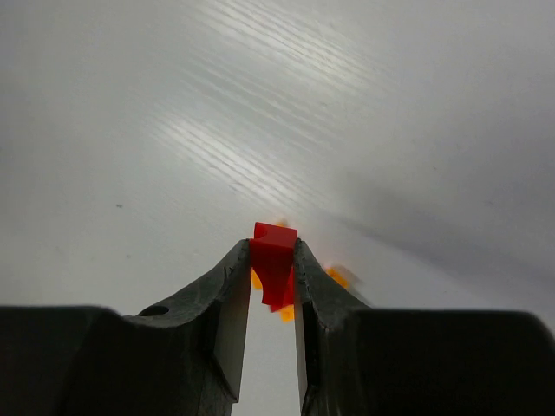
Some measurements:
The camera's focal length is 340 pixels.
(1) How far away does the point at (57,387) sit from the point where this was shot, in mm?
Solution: ~30 mm.
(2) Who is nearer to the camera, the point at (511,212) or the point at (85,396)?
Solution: The point at (85,396).
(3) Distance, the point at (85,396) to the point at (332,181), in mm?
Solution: ~176 mm.
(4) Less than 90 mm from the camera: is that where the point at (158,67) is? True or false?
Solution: False.
